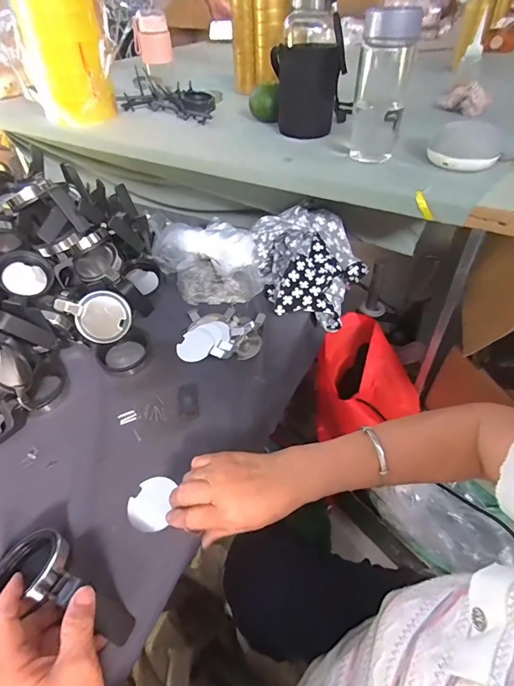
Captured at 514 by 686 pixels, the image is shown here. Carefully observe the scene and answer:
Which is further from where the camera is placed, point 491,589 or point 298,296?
point 298,296

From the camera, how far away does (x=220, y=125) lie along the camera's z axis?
28.59 inches

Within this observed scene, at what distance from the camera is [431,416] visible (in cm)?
39.6

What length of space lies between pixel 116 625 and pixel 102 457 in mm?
173

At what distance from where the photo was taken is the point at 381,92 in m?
0.530

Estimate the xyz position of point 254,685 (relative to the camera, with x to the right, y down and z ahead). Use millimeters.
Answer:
(-3, 499, 580)

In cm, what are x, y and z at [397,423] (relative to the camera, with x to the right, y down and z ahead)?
(14.5, 8.3, 40.2)

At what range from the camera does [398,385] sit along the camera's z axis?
32.68 inches

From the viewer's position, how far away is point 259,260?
66.3 cm

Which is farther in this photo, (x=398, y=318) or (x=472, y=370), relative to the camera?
(x=398, y=318)

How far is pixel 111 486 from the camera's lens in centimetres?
43.3

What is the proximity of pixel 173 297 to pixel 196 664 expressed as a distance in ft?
1.848

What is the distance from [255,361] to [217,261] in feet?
0.660

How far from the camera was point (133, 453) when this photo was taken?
0.462m

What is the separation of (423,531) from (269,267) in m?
0.575

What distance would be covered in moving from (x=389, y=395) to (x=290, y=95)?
0.592 meters

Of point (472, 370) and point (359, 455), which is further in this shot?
point (472, 370)

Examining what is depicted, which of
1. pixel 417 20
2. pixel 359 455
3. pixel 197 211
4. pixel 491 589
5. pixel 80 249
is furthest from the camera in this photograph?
pixel 197 211

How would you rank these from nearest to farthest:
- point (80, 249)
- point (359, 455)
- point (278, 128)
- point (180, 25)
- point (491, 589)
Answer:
point (491, 589)
point (359, 455)
point (80, 249)
point (278, 128)
point (180, 25)

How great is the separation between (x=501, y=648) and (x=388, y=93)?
597 millimetres

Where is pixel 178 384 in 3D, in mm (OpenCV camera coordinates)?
(-105, 55, 525)

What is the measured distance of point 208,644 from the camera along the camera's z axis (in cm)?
61.9

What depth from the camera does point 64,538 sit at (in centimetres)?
38.2
